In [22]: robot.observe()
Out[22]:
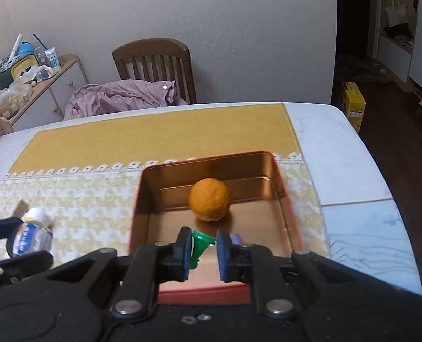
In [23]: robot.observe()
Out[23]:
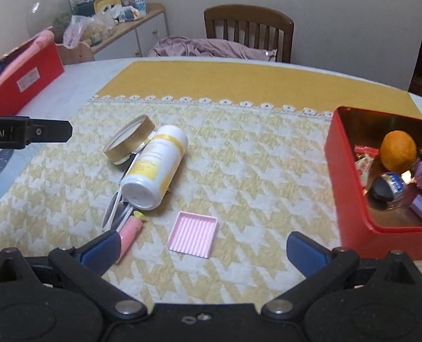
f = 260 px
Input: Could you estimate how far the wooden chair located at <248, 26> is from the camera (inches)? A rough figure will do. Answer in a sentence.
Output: Relative to the camera, the wooden chair located at <248, 26> sits at a depth of 40 inches.
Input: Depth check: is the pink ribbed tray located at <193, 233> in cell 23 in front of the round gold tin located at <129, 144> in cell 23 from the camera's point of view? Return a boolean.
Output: true
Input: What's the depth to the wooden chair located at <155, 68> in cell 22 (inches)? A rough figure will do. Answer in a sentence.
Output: The wooden chair located at <155, 68> in cell 22 lies at roughly 44 inches from the camera.
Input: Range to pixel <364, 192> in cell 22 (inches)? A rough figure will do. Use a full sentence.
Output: The distance between the camera and pixel <364, 192> in cell 22 comes out to 13 inches.
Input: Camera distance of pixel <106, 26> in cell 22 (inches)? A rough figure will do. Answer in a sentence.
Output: The range from the camera to pixel <106, 26> in cell 22 is 39 inches.
